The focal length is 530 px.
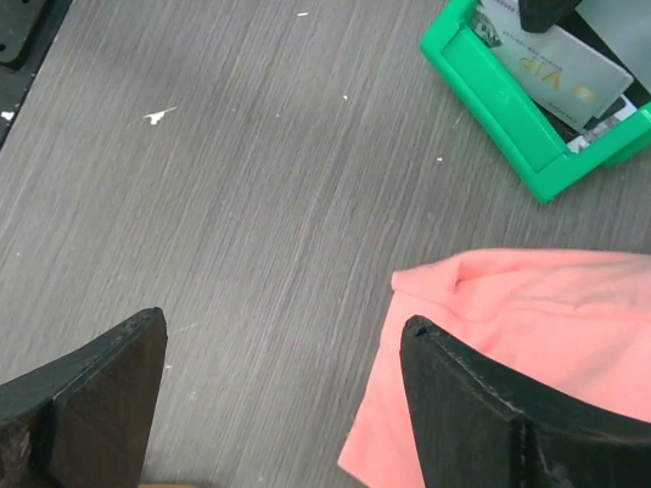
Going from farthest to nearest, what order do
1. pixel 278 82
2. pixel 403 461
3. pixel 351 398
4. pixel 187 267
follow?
pixel 278 82 > pixel 187 267 > pixel 351 398 > pixel 403 461

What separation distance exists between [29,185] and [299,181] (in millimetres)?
185

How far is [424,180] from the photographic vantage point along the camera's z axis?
1.084 ft

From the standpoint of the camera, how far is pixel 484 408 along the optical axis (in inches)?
3.46

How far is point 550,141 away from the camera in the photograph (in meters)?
0.284

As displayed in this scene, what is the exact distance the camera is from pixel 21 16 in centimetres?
36.7

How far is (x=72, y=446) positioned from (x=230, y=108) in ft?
0.962

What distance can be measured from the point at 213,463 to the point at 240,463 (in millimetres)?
16

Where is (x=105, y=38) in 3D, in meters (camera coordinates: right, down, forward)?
(-0.157, -0.147, 0.369)

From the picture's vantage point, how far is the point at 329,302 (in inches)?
12.47

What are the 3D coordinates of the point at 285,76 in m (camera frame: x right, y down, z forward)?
(-0.027, -0.111, 0.353)

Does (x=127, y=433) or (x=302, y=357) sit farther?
(x=302, y=357)

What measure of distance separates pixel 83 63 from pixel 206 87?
0.094 meters

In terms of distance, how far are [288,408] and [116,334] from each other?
198 mm

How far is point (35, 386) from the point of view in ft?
0.290

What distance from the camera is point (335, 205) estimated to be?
1.084 feet

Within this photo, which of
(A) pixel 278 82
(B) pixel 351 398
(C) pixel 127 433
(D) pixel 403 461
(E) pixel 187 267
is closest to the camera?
(C) pixel 127 433

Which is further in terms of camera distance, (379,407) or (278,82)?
(278,82)

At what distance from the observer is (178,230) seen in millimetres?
333

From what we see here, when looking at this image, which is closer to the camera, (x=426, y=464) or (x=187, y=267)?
(x=426, y=464)

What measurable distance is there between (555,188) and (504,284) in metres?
0.057

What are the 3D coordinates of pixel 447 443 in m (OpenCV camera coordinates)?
(0.025, 0.041, 0.107)

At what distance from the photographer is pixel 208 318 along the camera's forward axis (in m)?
0.318
